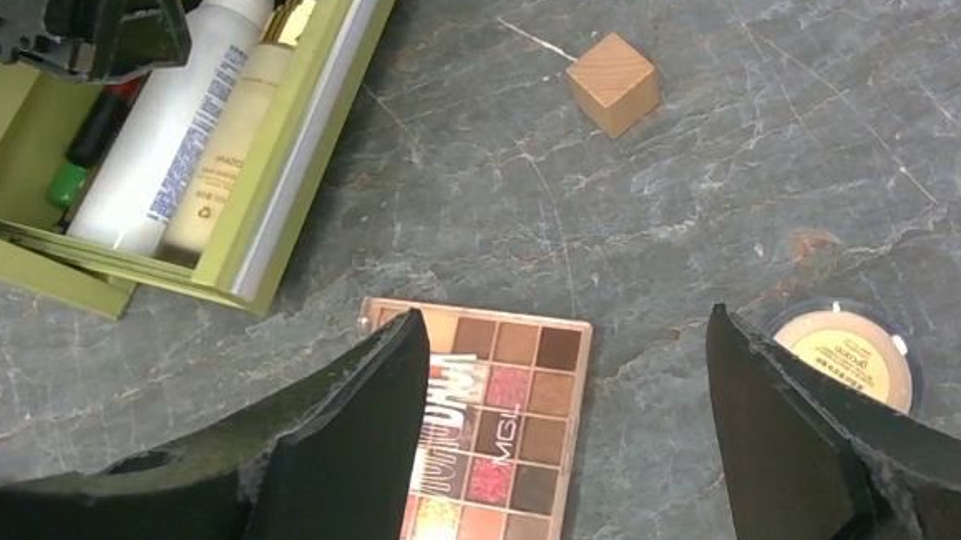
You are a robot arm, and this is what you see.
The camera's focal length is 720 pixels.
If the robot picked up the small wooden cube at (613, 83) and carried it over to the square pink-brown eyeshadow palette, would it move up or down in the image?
Down.
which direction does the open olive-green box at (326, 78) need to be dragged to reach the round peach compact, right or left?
Right.
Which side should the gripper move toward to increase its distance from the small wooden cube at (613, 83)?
Left.
